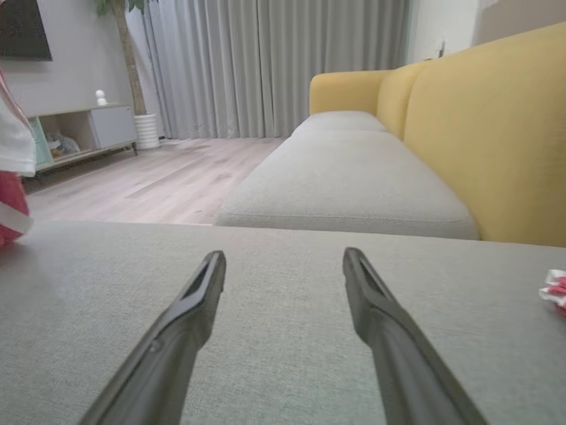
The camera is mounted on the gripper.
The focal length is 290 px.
The extra depth of the spot at (204, 150) over the spot at (440, 65) is 2090 mm.
The extra depth of the yellow backrest at pixel (520, 129) over the spot at (53, 257) is 124 mm.
The extra depth of the spot at (125, 77) over the spot at (30, 323) is 3056 mm.
The extra depth of the spot at (131, 35) over the spot at (378, 145) is 2286 mm.
